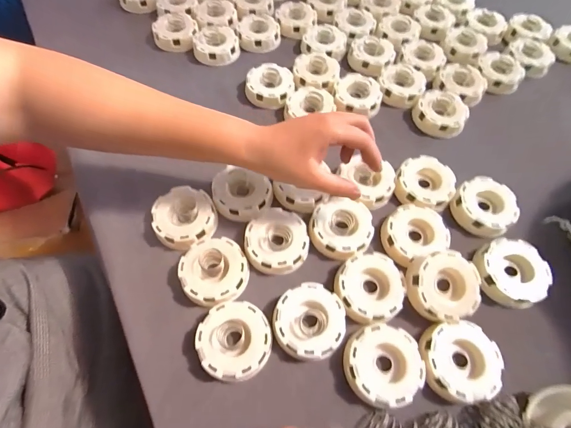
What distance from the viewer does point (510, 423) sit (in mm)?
264

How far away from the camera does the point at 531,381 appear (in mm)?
307

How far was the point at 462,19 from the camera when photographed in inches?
21.44

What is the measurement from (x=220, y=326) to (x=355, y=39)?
0.448 meters

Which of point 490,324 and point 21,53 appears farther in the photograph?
point 490,324

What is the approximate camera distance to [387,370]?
289 millimetres

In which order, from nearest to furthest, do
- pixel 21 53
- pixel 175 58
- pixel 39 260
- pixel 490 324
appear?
pixel 21 53 → pixel 490 324 → pixel 39 260 → pixel 175 58

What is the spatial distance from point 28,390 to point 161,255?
0.193 m

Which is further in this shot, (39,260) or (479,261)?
(39,260)

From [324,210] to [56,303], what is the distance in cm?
33.7

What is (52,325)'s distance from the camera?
37.8 centimetres

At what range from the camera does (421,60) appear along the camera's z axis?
479 mm

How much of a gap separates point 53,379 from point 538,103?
0.886 m

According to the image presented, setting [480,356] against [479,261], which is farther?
[479,261]

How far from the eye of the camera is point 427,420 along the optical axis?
279 mm

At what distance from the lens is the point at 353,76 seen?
45.1cm

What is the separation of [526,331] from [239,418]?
290mm

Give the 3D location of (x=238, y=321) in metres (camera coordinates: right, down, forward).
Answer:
(-0.042, 0.097, 0.296)

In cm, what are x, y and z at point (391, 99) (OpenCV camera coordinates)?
(14.6, -15.8, 45.1)

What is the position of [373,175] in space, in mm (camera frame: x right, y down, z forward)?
(102, -45, 383)

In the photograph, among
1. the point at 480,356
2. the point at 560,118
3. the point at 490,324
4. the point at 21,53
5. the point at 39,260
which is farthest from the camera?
the point at 560,118

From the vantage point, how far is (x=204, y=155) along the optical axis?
0.303m

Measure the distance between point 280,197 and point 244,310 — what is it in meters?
0.132
